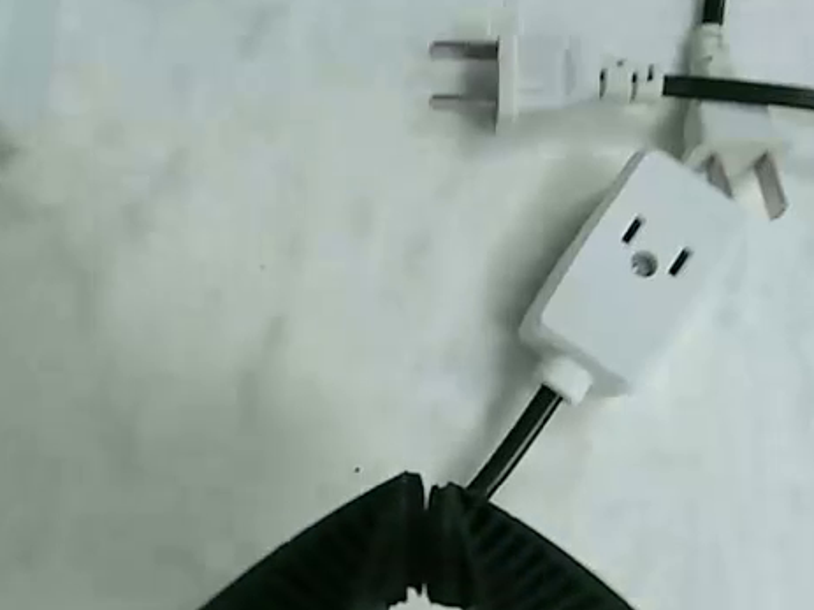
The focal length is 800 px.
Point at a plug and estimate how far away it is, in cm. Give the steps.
Location: (647, 255)
Edges: (554, 388), (701, 180)
Size in the image = √((701 - 554)² + (388 - 180)²) = 255 px
Physical size ≈ 5.6 cm
Distance = focal length × physical size / size in the image = 800 × 5.6 / 255 = 17.6 cm
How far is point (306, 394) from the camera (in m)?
0.186
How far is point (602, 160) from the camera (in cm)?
19.8
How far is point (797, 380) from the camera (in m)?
0.194
